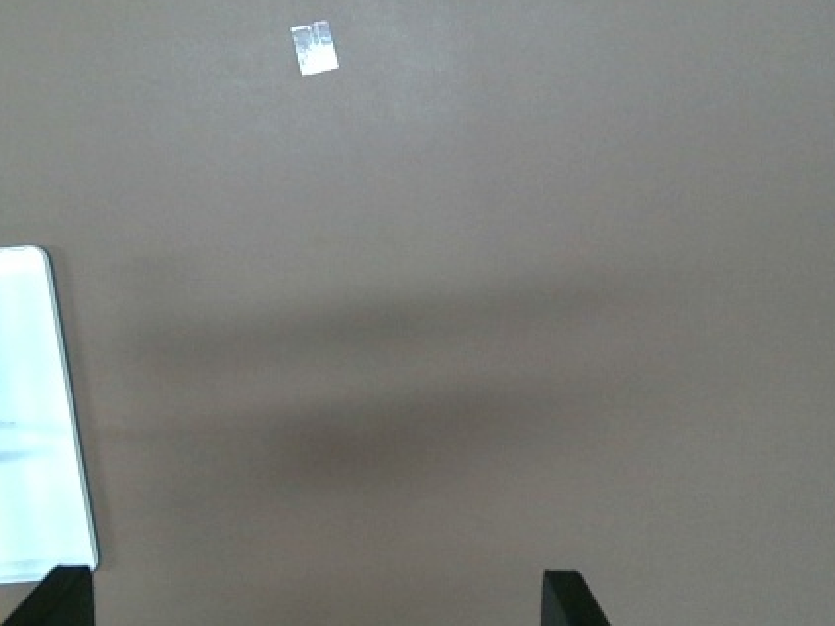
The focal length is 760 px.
Only counting the approach direction, the small white tag located at (x=312, y=42) is forward of the fingertip plane by 33.6cm.
The left/right gap between the gripper fingers and the small white tag located at (x=312, y=42) measures 2.6cm left.
Measured in the wrist cam image, the small white tag located at (x=312, y=42)'s vertical distance from the end effector's aim line is 19.5cm up.
